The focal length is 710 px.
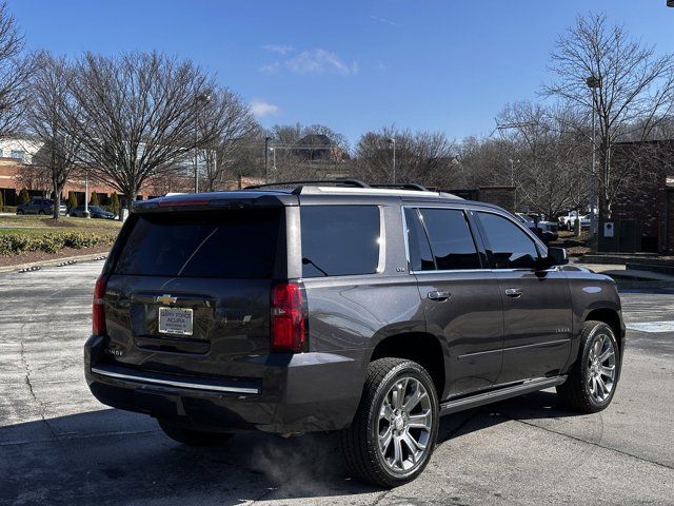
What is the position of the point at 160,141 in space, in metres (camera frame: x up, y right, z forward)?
(5.20, -8.25, 33.06)

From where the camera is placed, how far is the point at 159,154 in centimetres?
3369

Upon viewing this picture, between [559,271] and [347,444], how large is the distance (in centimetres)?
266

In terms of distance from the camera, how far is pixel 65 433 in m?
5.58

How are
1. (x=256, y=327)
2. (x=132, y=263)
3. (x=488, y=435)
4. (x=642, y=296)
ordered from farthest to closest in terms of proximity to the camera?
(x=642, y=296) > (x=488, y=435) > (x=132, y=263) > (x=256, y=327)

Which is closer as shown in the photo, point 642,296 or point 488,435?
point 488,435

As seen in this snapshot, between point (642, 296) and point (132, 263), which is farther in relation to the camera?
point (642, 296)

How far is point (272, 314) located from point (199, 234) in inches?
33.3

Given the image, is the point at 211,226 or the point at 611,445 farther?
the point at 611,445

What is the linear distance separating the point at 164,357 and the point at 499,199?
78.3 ft

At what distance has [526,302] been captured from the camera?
5.48 metres

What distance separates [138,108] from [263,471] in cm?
2977

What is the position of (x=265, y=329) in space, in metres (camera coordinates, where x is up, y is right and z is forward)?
(-0.43, -0.40, 3.95)

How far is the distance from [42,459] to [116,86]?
29.4 meters

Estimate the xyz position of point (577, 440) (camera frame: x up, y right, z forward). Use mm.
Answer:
(-1451, 1867, 5484)

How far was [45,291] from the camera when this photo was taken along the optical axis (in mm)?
16094

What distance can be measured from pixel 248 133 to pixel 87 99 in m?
9.85

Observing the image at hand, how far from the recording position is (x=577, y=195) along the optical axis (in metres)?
36.9

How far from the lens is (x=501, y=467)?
4840 mm

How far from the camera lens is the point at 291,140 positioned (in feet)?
221

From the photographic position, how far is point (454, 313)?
482cm

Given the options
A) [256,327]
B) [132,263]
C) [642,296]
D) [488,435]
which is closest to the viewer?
[256,327]

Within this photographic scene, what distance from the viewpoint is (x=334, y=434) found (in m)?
5.49
